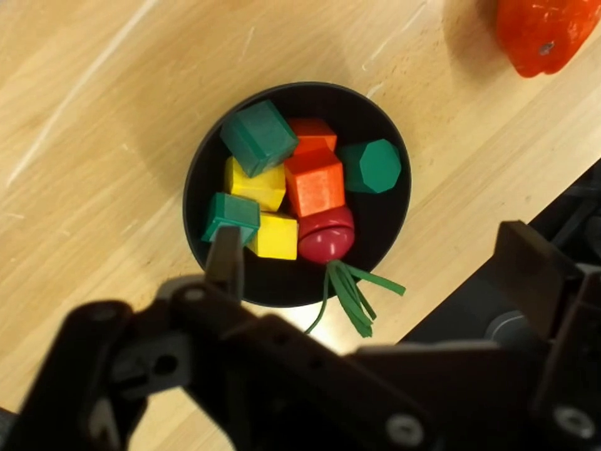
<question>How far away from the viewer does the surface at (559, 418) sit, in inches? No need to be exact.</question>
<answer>Maybe 3 inches.</answer>
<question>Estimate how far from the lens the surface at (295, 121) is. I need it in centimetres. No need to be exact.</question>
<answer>It's 35 centimetres away.</answer>
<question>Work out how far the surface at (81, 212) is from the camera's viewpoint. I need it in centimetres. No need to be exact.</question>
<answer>Roughly 36 centimetres.</answer>
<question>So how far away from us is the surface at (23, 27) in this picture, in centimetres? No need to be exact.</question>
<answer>The depth is 31 centimetres.</answer>
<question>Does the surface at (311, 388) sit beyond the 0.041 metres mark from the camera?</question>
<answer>yes</answer>
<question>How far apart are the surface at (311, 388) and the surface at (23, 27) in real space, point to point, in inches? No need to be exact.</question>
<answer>~13 inches</answer>
